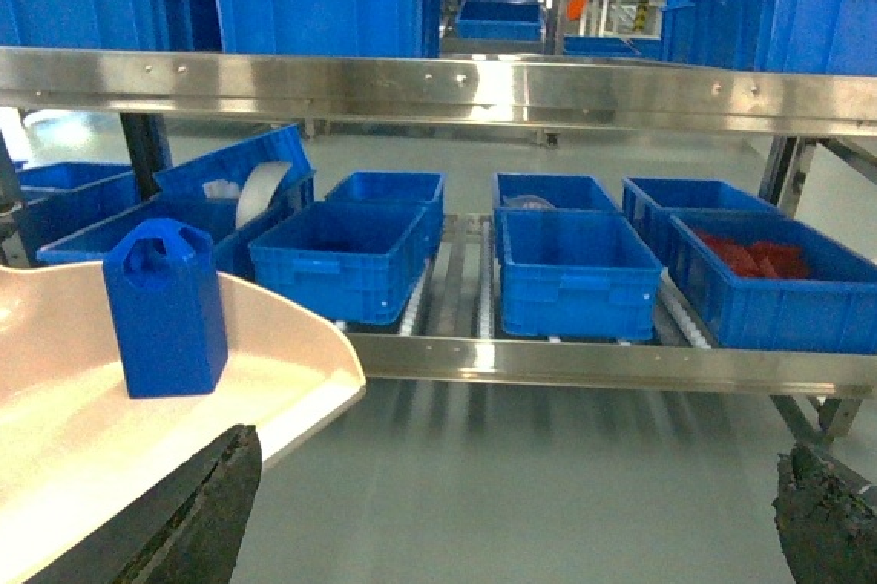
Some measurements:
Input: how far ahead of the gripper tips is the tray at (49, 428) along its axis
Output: 5.4 in
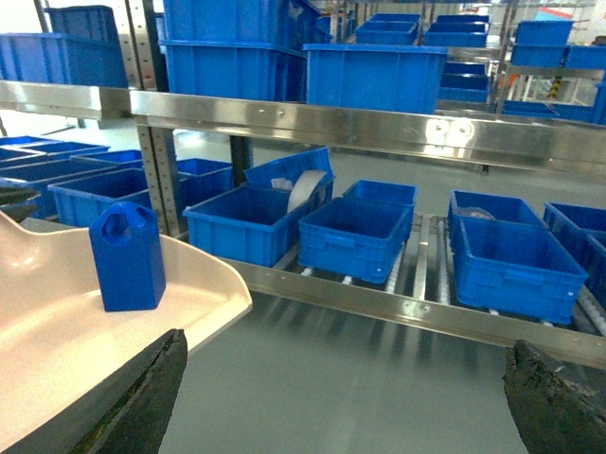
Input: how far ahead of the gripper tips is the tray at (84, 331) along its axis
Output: 5.6 in
